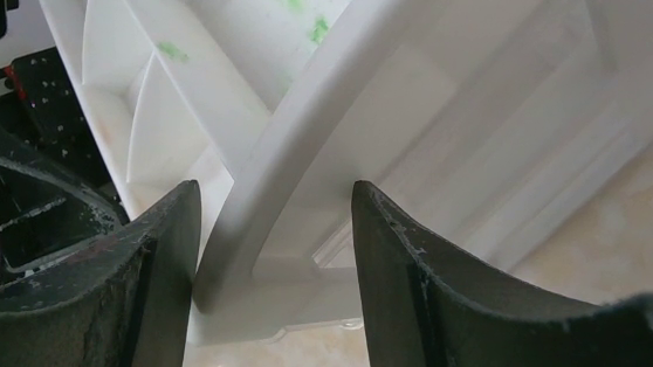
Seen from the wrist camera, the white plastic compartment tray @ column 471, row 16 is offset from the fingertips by 4.5 cm right.
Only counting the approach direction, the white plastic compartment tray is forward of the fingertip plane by 1.0 cm.
